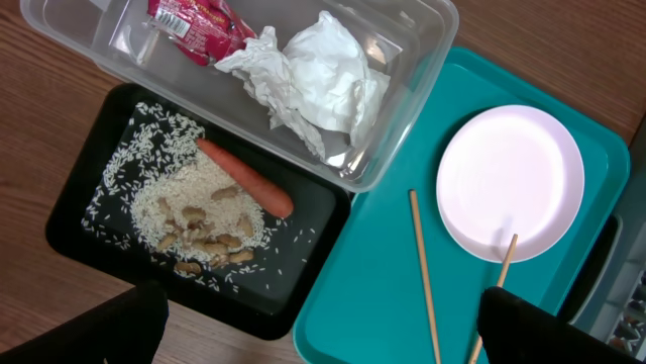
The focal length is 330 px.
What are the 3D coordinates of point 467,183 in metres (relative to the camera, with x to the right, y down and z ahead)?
(0.174, 0.001, 0.395)

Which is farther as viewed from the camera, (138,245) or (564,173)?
(564,173)

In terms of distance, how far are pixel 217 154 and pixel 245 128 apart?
0.043 meters

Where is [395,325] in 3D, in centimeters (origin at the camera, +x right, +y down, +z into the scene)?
(8.9, 17.6, 40.5)

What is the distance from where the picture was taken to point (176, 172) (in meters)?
0.363

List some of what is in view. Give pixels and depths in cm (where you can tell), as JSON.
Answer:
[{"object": "red wrapper", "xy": [192, 18], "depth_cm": 33.3}, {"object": "carrot", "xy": [247, 180], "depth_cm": 35.5}, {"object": "clear tub", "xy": [424, 61]}, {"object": "black tray", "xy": [313, 273], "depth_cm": 38.0}]

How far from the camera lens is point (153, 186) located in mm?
362

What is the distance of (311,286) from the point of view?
374mm

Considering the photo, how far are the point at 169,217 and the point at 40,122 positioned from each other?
0.554ft

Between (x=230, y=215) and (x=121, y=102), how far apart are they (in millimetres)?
162

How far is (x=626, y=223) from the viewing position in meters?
0.386

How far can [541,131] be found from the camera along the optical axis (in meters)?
0.395

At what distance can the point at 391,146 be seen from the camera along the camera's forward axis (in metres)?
0.292

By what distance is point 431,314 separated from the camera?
405mm

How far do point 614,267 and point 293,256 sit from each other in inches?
14.84

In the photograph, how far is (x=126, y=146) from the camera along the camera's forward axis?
35.6 cm

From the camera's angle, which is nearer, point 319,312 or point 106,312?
point 106,312

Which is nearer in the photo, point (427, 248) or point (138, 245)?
point (138, 245)
